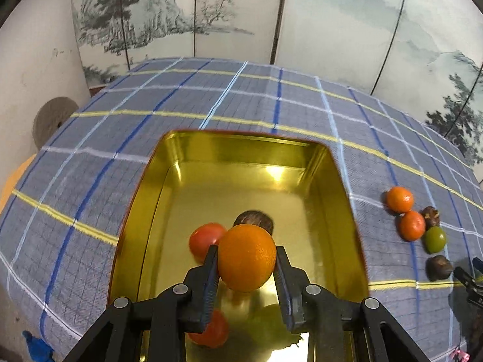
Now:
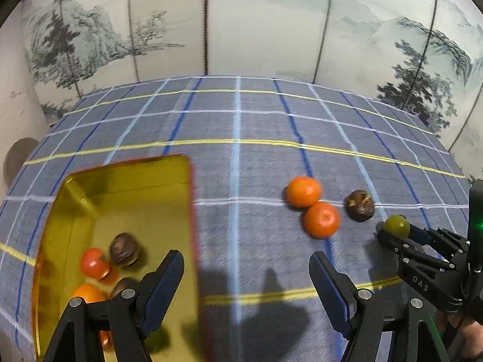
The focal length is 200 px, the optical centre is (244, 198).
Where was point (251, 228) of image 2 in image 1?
[365, 223]
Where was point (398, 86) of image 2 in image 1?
[444, 115]
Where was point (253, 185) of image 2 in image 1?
[360, 185]
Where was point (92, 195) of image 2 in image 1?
[187, 162]
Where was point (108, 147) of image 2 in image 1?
[198, 114]
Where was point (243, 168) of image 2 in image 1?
[349, 168]
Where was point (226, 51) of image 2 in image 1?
[295, 49]
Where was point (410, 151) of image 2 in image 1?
[456, 181]
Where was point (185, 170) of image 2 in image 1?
[314, 157]
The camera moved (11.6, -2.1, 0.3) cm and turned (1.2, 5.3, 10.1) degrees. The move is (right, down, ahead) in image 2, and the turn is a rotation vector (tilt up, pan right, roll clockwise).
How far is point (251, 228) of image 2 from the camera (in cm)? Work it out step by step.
In image 1: (365, 223)
Lens distortion: too large to triangulate
Depth ≈ 20.7 cm
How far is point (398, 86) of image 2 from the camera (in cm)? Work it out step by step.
In image 1: (444, 115)
Lens distortion: too large to triangulate
Depth ≈ 63.0 cm
